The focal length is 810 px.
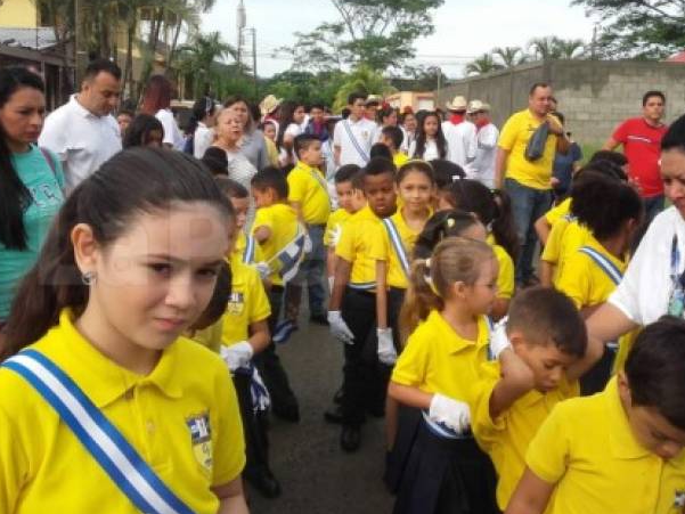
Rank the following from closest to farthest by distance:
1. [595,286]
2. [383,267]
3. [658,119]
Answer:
[595,286] < [383,267] < [658,119]

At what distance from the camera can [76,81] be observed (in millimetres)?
13972

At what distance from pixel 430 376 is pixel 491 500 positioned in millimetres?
533

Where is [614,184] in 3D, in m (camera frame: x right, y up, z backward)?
(1.28, 0.34, -3.78)

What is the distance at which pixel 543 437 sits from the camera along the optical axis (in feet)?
6.95

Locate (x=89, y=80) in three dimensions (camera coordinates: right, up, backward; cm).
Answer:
(-139, 97, -448)

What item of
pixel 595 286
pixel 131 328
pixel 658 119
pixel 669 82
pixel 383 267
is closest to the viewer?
pixel 131 328

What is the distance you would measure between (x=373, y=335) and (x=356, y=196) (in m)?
1.45

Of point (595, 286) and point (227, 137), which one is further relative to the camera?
point (227, 137)

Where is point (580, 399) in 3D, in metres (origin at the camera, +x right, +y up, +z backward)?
(0.63, -0.37, -2.12)

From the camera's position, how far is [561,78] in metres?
15.1

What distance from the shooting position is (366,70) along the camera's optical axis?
112 ft

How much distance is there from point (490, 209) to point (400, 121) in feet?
38.2

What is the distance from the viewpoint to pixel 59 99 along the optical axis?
2209 centimetres

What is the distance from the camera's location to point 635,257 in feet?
9.26

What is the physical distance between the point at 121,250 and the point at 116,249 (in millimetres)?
13

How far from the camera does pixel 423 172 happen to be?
4416 mm

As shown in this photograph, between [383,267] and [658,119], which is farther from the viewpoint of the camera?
[658,119]

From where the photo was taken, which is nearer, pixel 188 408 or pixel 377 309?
pixel 188 408

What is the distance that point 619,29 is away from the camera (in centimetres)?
3833

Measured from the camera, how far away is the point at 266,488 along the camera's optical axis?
13.0 ft

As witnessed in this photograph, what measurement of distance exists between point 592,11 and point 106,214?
4165 cm

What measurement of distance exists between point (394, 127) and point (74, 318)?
29.1 feet
